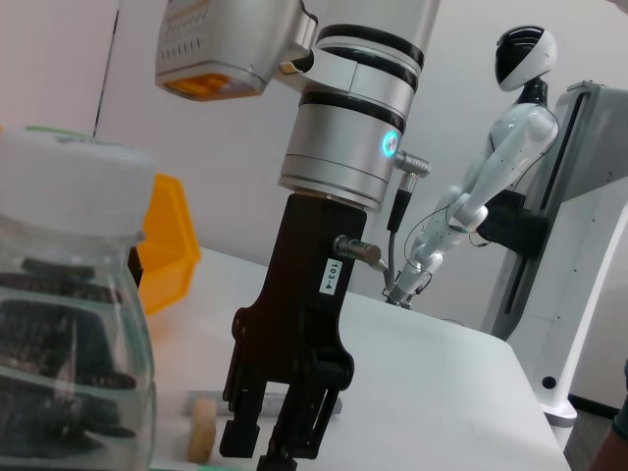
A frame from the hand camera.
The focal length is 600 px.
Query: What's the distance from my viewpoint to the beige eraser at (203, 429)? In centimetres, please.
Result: 33.0cm
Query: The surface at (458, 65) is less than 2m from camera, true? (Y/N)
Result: N
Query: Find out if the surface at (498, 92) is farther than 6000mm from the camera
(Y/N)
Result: N
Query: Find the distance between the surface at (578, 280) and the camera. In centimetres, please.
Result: 189.7cm
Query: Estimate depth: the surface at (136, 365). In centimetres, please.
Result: 14.2cm
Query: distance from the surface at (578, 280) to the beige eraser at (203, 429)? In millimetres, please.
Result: 1812mm
